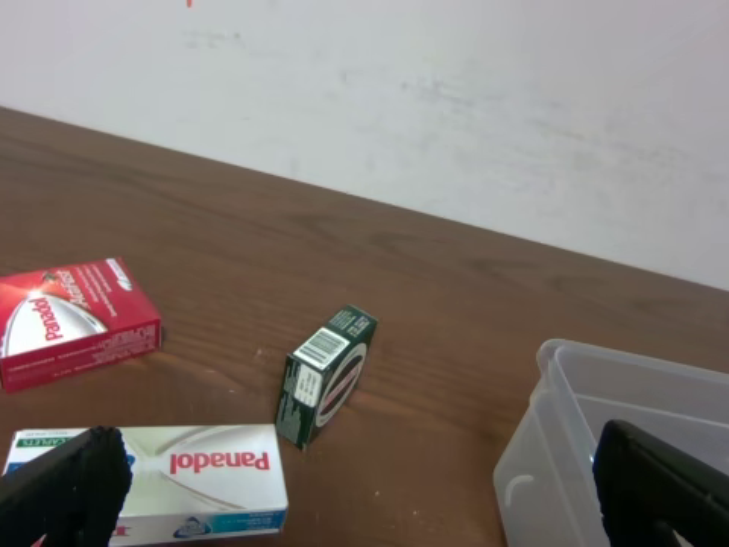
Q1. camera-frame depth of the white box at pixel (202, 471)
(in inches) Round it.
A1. Estimated at 9 inches.

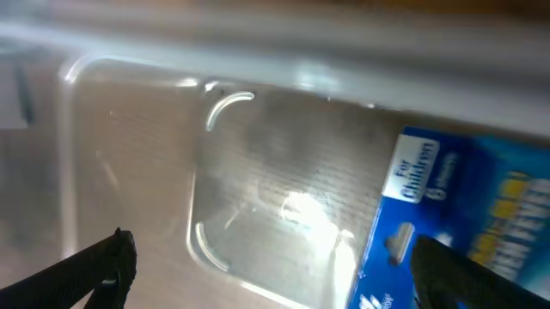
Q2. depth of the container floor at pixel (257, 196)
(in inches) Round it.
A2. Estimated at 6 inches.

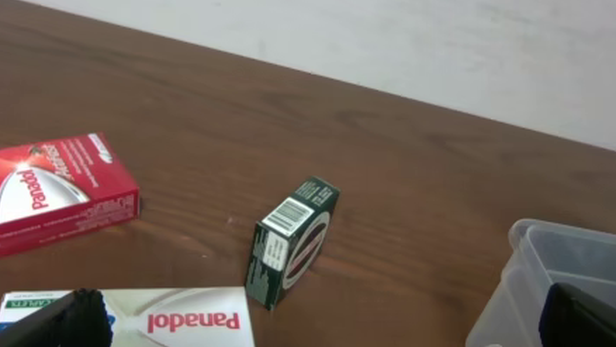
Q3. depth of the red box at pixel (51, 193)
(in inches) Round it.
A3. Estimated at 11 inches.

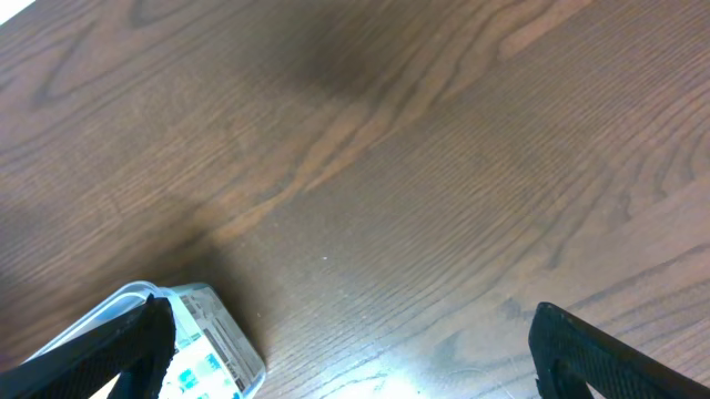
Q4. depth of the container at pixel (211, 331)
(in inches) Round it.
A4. Estimated at 11 inches.

